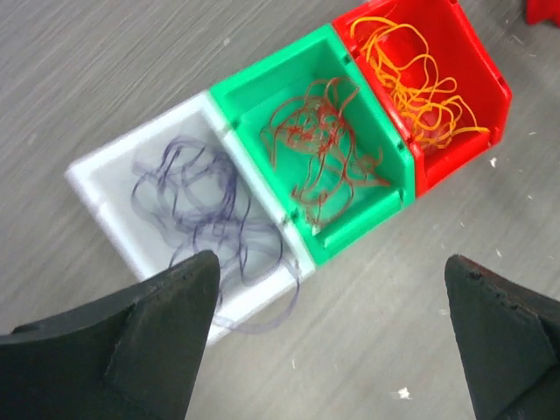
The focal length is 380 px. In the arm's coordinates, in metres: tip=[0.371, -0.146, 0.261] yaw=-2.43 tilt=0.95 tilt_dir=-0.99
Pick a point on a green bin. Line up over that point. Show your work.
Green bin: pixel (363, 223)
Where the gripper would land: (295, 245)
Offset right in the picture ≈ 0.066 m
Offset up in the picture ≈ 0.020 m
Picture right, in the arm's axes = (cos(yaw), sin(yaw)) = (cos(-2.43), sin(-2.43)) = (-0.757, -0.653)
Picture up, in the arm's axes = (-sin(yaw), cos(yaw)) = (0.653, -0.757)
Move = offset right × picture right + offset up × picture up = 0.066 × (-0.757, -0.653) + 0.020 × (0.653, -0.757) = (-0.037, -0.058) m
Goal = tip + move = (0.371, -0.146) + (-0.037, -0.058) = (0.334, -0.204) m
Distance to move = √((-0.037)² + (-0.058)²) = 0.069 m
Lined up already (within 0.02 m)? 0.069 ≥ 0.02, so no
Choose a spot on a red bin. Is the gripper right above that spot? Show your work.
Red bin: pixel (482, 79)
Where the gripper would land: (295, 245)
Offset right in the picture ≈ 0.180 m
Offset up in the picture ≈ 0.160 m
Picture right, in the arm's axes = (cos(yaw), sin(yaw)) = (cos(-2.43), sin(-2.43)) = (-0.757, -0.653)
Picture up, in the arm's axes = (-sin(yaw), cos(yaw)) = (0.653, -0.757)
Move = offset right × picture right + offset up × picture up = 0.180 × (-0.757, -0.653) + 0.160 × (0.653, -0.757) = (-0.032, -0.239) m
Goal = tip + move = (0.371, -0.146) + (-0.032, -0.239) = (0.339, -0.385) m
Distance to move = √((-0.032)² + (-0.239)²) = 0.241 m
Lined up (within 0.02 m)? 0.241 ≥ 0.02, so no
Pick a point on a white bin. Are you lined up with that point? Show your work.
White bin: pixel (88, 175)
Where the gripper would land: (295, 245)
Offset right in the picture ≈ -0.159 m
Offset up in the picture ≈ 0.054 m
Picture right, in the arm's axes = (cos(yaw), sin(yaw)) = (cos(-2.43), sin(-2.43)) = (-0.757, -0.653)
Picture up, in the arm's axes = (-sin(yaw), cos(yaw)) = (0.653, -0.757)
Move = offset right × picture right + offset up × picture up = -0.159 × (-0.757, -0.653) + 0.054 × (0.653, -0.757) = (0.156, 0.063) m
Goal = tip + move = (0.371, -0.146) + (0.156, 0.063) = (0.527, -0.083) m
Distance to move = √(0.156² + 0.063²) = 0.168 m
Lined up (within 0.02 m)? 0.168 ≥ 0.02, so no
